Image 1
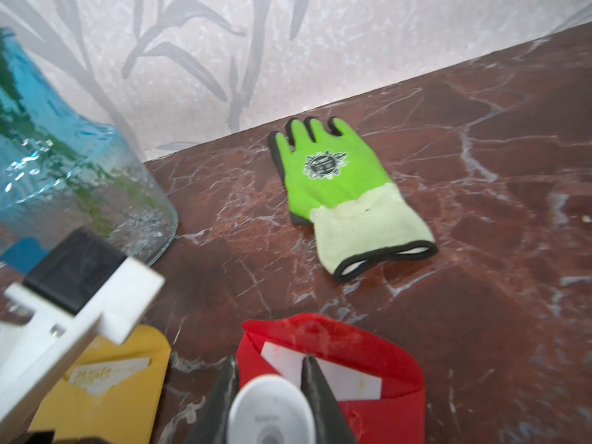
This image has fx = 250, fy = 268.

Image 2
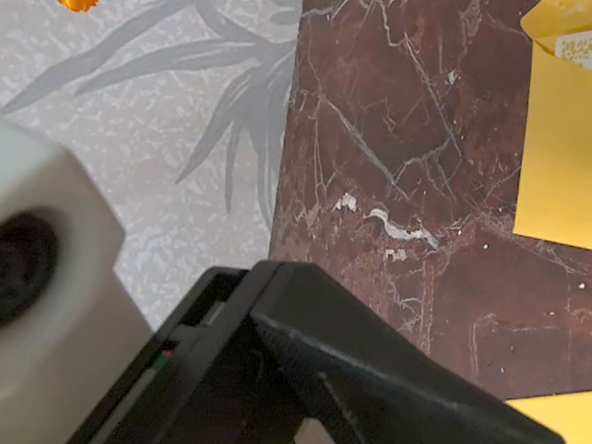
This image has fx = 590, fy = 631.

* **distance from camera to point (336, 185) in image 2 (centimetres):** 60.0
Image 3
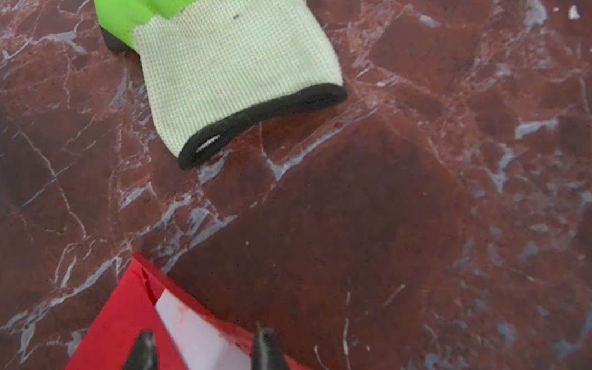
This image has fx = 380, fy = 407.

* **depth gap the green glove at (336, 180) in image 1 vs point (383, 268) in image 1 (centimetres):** 6.0
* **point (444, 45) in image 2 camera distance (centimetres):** 42.6
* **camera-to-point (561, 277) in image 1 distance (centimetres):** 16.2
